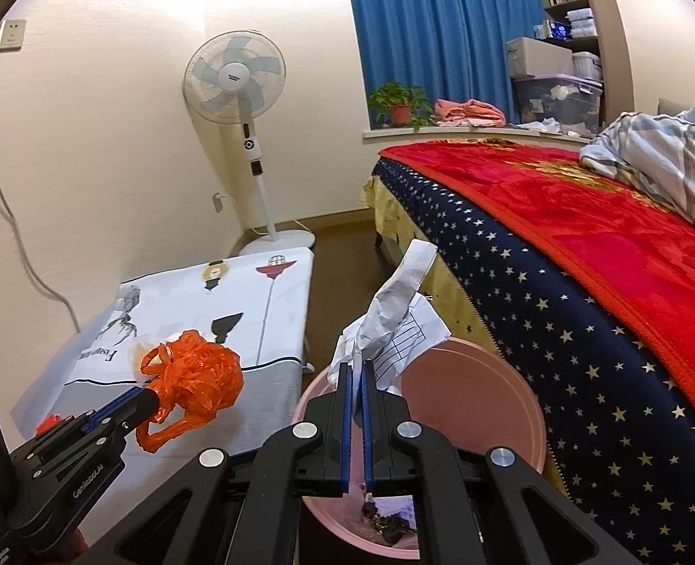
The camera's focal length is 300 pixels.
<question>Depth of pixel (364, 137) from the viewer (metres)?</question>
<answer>approximately 1.471 metres</answer>
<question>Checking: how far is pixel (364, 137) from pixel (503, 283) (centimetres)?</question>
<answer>approximately 141.4 centimetres</answer>
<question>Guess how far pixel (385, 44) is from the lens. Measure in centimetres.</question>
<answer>approximately 167.7 centimetres</answer>
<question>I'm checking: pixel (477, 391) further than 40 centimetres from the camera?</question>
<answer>no</answer>
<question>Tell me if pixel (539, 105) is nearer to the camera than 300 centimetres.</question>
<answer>yes</answer>
